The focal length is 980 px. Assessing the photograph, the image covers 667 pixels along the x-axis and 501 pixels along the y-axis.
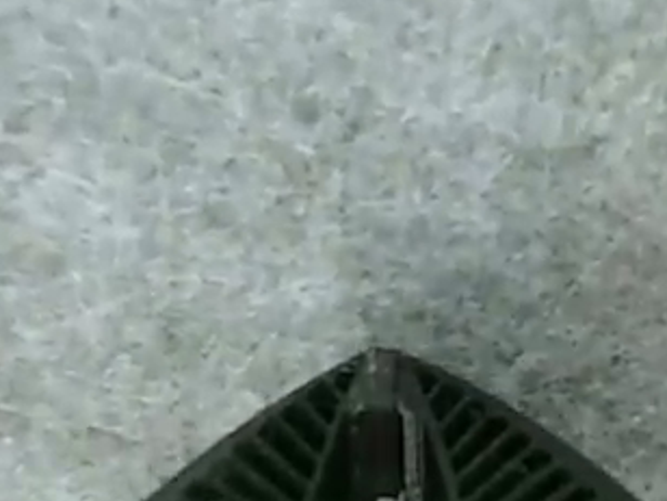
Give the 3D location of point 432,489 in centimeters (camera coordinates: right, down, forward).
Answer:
(1.0, 2.5, 10.5)

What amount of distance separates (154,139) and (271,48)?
0.017m

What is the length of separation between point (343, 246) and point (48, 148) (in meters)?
0.034

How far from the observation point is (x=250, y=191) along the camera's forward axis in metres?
0.113

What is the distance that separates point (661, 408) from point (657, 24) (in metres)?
0.046

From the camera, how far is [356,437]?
110 mm

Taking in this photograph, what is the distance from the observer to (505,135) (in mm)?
108

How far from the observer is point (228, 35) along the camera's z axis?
0.107 m

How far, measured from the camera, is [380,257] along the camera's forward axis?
11.4 cm

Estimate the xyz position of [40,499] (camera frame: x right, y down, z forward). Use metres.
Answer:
(-0.036, 0.031, 0.129)

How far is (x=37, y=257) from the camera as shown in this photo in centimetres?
11.8

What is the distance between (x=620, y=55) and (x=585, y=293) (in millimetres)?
28

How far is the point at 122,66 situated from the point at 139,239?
20 millimetres

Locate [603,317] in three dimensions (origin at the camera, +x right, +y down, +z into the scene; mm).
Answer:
(32, 8, 114)

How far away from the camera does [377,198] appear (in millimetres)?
112

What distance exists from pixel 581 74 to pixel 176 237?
0.161 ft

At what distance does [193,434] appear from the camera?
0.124m

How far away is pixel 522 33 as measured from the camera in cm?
10.4
